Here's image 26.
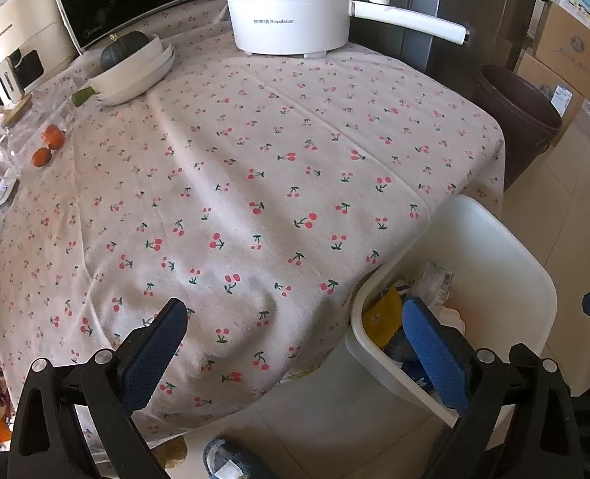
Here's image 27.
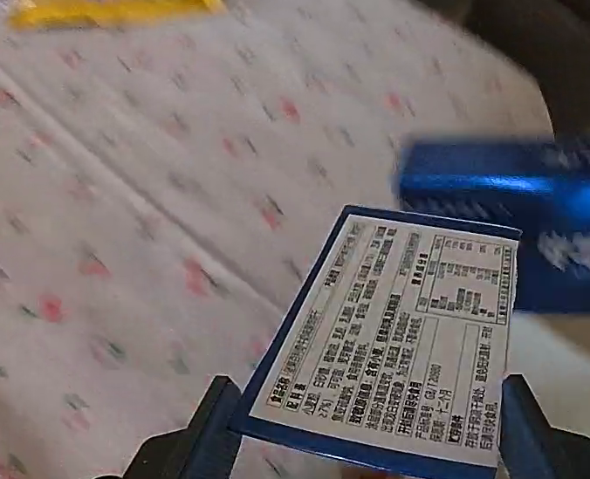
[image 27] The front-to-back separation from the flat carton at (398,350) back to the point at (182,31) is 17.7 centimeters.
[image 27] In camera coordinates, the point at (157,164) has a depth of 24.5 centimeters.
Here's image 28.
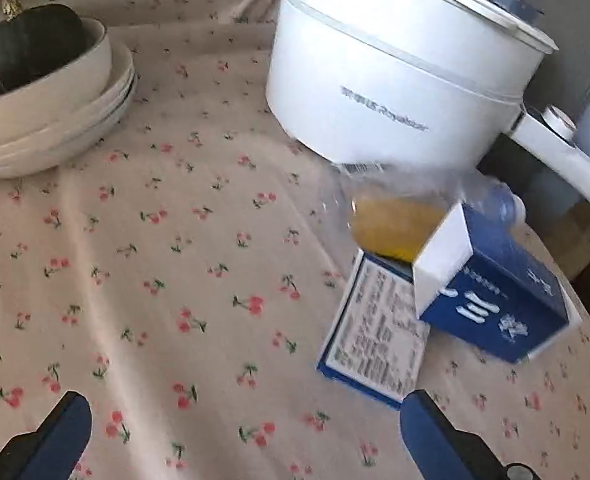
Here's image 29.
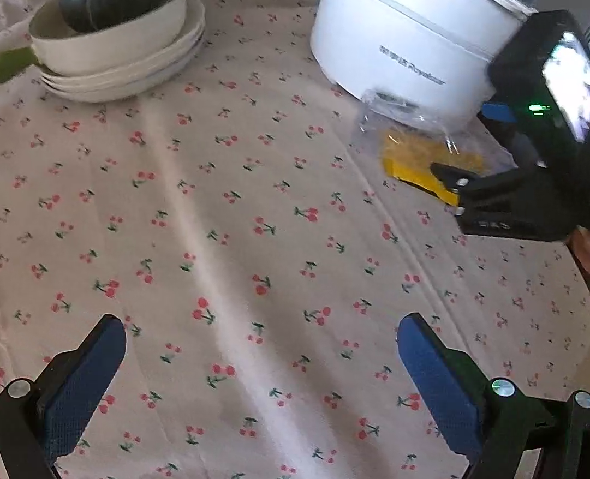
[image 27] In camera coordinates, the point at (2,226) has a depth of 21.5 centimeters.
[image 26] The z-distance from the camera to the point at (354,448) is 36.6 centimeters.
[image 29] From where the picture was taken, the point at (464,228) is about 20.7 centimeters away.
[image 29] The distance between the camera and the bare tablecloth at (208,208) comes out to 22.6 centimeters.
